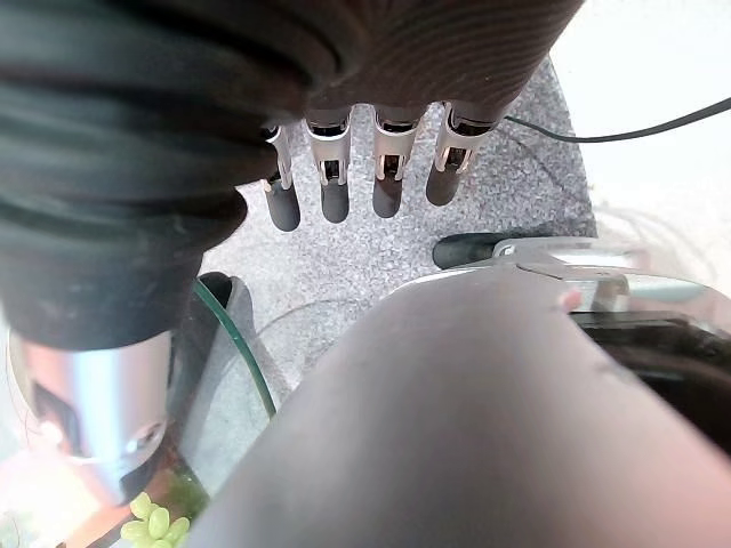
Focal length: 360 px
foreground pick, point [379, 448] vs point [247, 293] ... Point [379, 448]
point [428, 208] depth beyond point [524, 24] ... 0.574m
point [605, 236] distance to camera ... 0.565m
